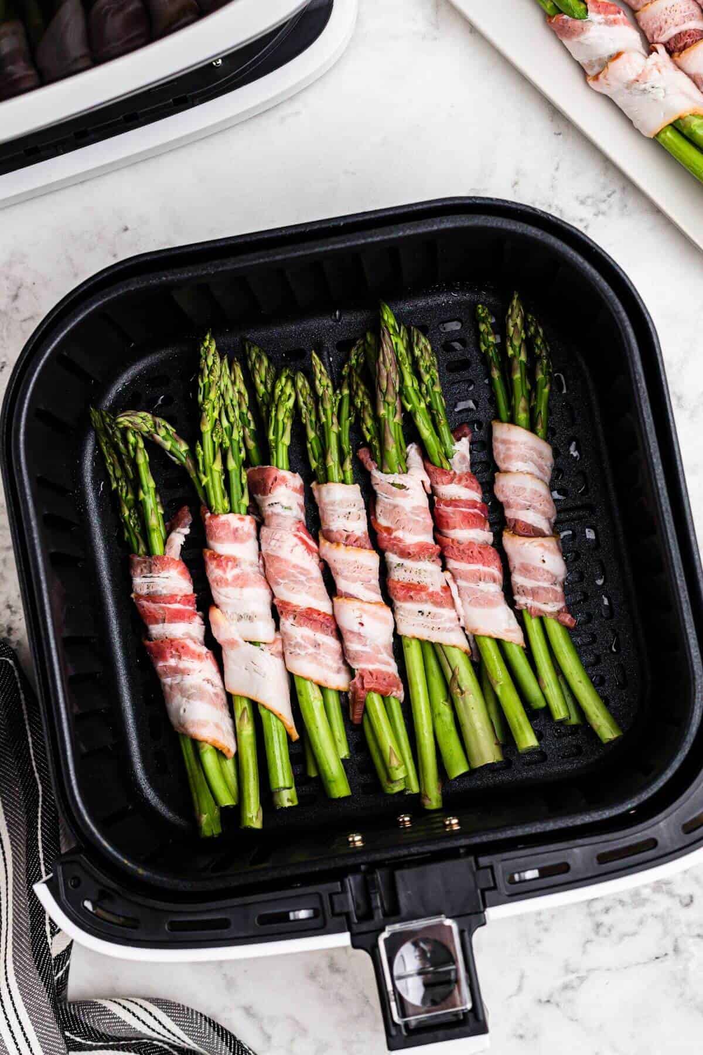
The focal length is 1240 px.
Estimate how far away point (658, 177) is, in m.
0.492
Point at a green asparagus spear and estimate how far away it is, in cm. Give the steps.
Position in the image: (138, 545)
Edge pixels: (106, 412), (211, 833)
Size in the image = √((211 − 106)² + (833 − 412)²) = 434 px
Actual size ≈ 16.7 cm
Depth = focal length × actual size ÷ size in the image = 1240 × 16.7 ÷ 434 = 47.7 cm
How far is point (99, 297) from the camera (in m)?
0.448
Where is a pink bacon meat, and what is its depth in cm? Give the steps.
Position in the image: (180, 643)
Edge pixels: (172, 521), (229, 758)
Size in the image = √((229 − 172)² + (758 − 521)²) = 244 px
Actual size ≈ 9.3 cm
Depth = focal length × actual size ÷ size in the image = 1240 × 9.3 ÷ 244 = 47.3 cm
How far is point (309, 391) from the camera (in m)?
0.484
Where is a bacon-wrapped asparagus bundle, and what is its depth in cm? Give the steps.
Position in the image: (423, 586)
Edge pixels: (385, 329), (440, 802)
Size in the image = √((440 − 385)² + (802 − 329)²) = 476 px
Actual size ≈ 18.1 cm
Depth = focal length × actual size ÷ size in the image = 1240 × 18.1 ÷ 476 = 47.2 cm
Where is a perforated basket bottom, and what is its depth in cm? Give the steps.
Position in the image: (464, 404)
Edge pixels: (76, 645), (616, 527)
Size in the image = √((616 − 76)² + (645 − 527)²) = 553 px
Actual size ≈ 21.5 cm
Depth = focal length × actual size ÷ size in the image = 1240 × 21.5 ÷ 553 = 48.2 cm
